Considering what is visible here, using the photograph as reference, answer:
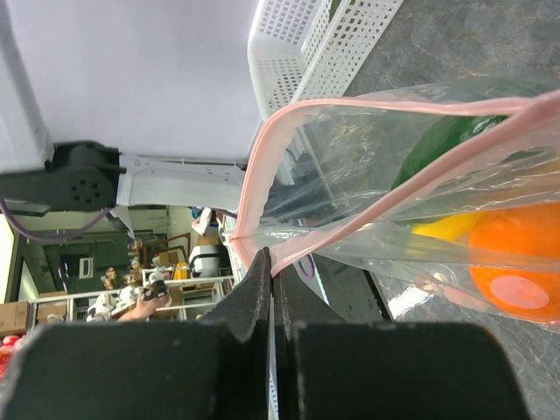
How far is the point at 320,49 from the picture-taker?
1.413 feet

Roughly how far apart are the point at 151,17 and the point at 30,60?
22.9 centimetres

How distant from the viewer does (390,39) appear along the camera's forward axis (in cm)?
46.2

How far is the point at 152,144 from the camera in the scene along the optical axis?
32.99 inches

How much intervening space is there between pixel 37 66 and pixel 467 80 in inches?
27.32

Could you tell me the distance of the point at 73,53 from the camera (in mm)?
608

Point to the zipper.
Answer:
(342, 101)

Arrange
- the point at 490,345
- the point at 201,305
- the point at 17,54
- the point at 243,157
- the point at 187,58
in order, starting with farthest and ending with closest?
the point at 201,305 → the point at 243,157 → the point at 187,58 → the point at 17,54 → the point at 490,345

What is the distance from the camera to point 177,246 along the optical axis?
4.288 meters

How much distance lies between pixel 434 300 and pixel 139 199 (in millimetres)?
403

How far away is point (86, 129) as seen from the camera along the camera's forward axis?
2.462ft

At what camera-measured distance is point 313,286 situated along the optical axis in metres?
0.655

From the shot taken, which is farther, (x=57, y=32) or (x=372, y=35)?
(x=57, y=32)

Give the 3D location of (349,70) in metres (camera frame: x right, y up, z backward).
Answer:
(0.106, 0.209, -0.507)

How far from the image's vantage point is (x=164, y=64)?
2.204 feet

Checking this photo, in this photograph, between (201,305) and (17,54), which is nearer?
(17,54)

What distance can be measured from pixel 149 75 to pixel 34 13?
197 mm

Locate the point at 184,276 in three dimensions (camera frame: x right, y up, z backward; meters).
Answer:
(-1.008, -0.706, -3.656)
